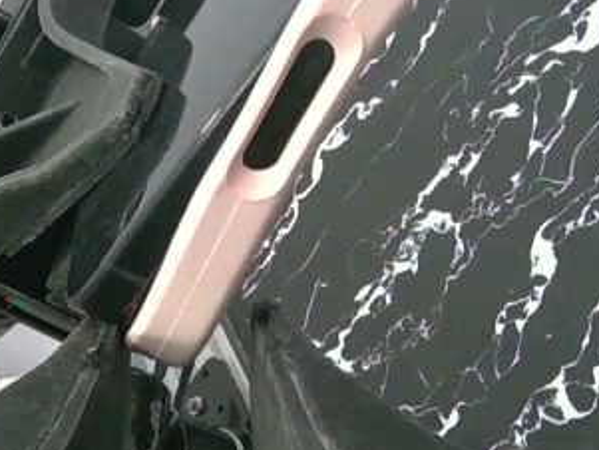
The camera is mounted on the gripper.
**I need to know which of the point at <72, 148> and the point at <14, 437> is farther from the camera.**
Looks like the point at <72, 148>.

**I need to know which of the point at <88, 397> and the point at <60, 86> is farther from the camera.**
Looks like the point at <60, 86>.

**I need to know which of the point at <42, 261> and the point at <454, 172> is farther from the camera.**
Looks like the point at <454, 172>.

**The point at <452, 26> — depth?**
21.9 inches from the camera.

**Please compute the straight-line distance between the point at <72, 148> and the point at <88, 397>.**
Best guess: 2.4 inches.

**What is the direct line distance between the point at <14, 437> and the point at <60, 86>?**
Somewhere around 5.0 inches.

